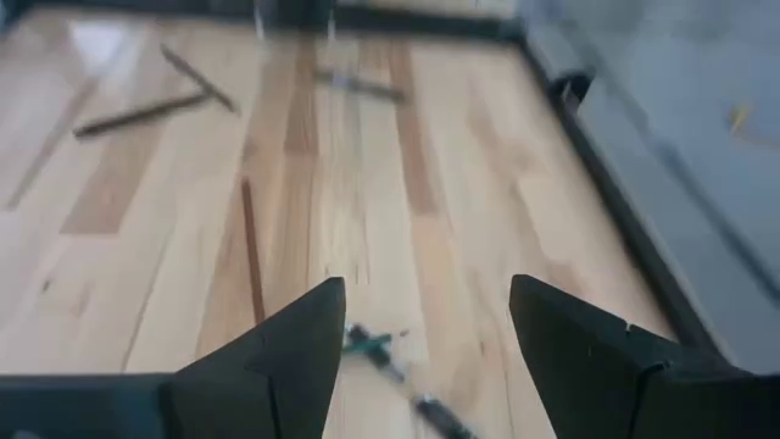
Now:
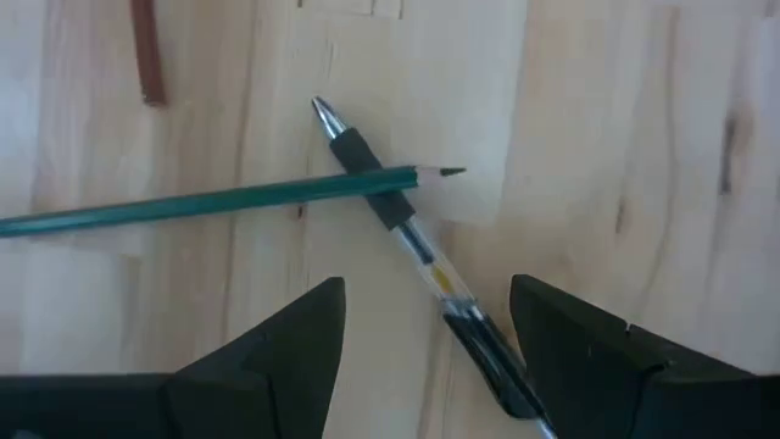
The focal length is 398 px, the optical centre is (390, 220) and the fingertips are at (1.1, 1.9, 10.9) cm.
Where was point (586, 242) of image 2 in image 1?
[471, 361]
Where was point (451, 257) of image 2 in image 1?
[413, 376]
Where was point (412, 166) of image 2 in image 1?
[386, 332]
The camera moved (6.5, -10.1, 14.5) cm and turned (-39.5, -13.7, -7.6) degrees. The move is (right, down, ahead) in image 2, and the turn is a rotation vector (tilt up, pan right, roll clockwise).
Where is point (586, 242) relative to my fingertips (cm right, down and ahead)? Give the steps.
In image 1: (471, 361)
Lens distortion: small
With the camera's turn undone = (471, 361) rotated by (39.5, 13.7, 7.6) degrees = (578, 92)
Disparity in y = 92 - 242 = -150 px
Pixels from centre = 92 - 220 = -128 px
Depth = (focal length × move down - pixels from centre × move ahead) / disparity = (398 × (-10.1) - (-128) × 14.5) / (-150) = (-4019.8 - (-1856)) / (-150) = -2163.8 / (-150) = 14.4 cm
Right of the camera = (x - centre x) × depth / focal length = (586 - 390) × 14.4 / 398 = 7.1 cm
Down from the camera = (y - centre y) × depth / focal length = (242 - 220) × 14.4 / 398 = 0.8 cm
Offset = (right, down, depth) - fingertips = (7.1, 0.8, 14.4) - (1.1, 1.9, 10.9) = (6.0, -1.1, 3.5) cm
Between the fingers? no
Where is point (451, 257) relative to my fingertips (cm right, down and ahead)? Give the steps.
In image 1: (413, 376)
Lens distortion: small
With the camera's turn undone = (413, 376) rotated by (39.5, 13.7, 7.6) degrees = (511, 99)
Disparity in y = 99 - 257 = -158 px
Pixels from centre = 99 - 220 = -121 px
Depth = (focal length × move down - pixels from centre × move ahead) / disparity = (398 × (-10.1) - (-121) × 14.5) / (-158) = (-4019.8 - (-1754.5)) / (-158) = -2265.3 / (-158) = 14.3 cm
Right of the camera = (x - centre x) × depth / focal length = (451 - 390) × 14.3 / 398 = 2.2 cm
Down from the camera = (y - centre y) × depth / focal length = (257 - 220) × 14.3 / 398 = 1.3 cm
Offset = (right, down, depth) - fingertips = (2.2, 1.3, 14.3) - (1.1, 1.9, 10.9) = (1.1, -0.6, 3.4) cm
Between the fingers? no
